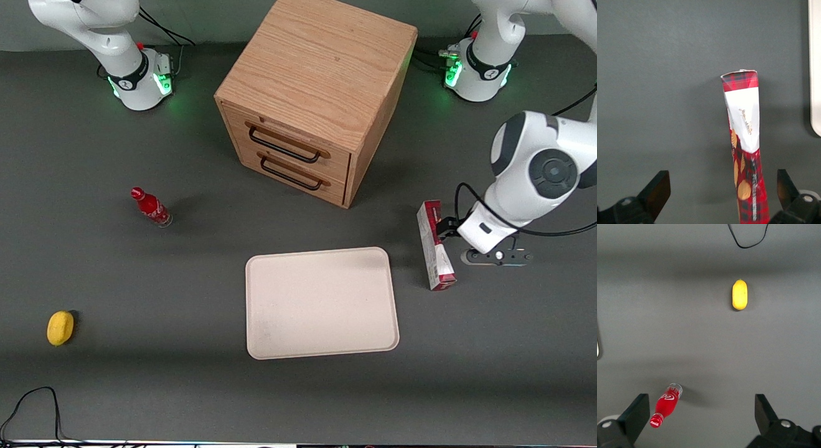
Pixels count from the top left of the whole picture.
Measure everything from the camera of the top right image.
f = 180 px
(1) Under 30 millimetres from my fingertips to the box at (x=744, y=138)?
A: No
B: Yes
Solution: A
